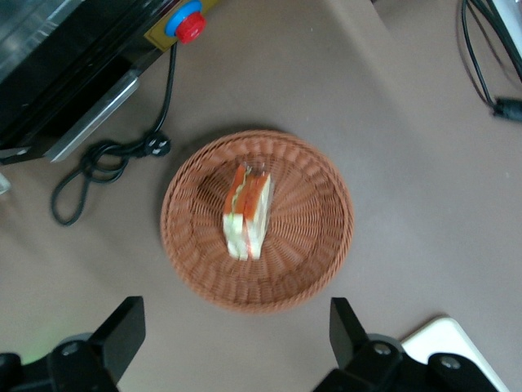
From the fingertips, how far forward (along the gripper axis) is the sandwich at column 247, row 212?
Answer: 23.7 cm more.
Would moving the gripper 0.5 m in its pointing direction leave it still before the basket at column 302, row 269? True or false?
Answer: false
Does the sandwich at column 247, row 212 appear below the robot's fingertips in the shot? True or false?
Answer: False.
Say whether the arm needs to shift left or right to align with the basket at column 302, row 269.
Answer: For the basket at column 302, row 269, it's right.
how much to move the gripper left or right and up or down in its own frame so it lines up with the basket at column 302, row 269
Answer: Move the gripper 8.0 cm right and 12.7 cm down.
